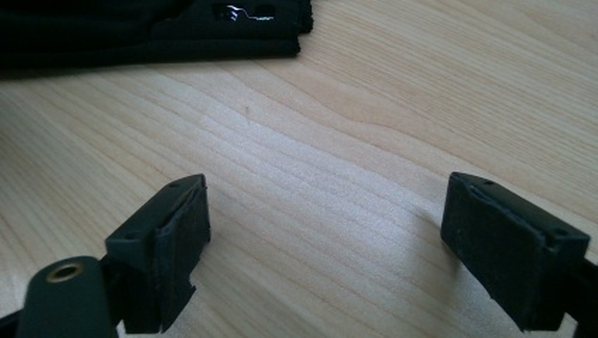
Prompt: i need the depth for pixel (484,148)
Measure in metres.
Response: Roughly 0.120 m from the viewpoint.

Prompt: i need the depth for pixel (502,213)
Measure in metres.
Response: Roughly 0.066 m from the viewpoint.

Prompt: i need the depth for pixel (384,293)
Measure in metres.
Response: Roughly 0.094 m from the viewpoint.

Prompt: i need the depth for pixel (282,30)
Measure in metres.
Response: Roughly 0.137 m from the viewpoint.

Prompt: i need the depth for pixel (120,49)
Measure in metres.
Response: Roughly 0.137 m from the viewpoint.

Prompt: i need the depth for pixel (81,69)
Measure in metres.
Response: Roughly 0.141 m from the viewpoint.

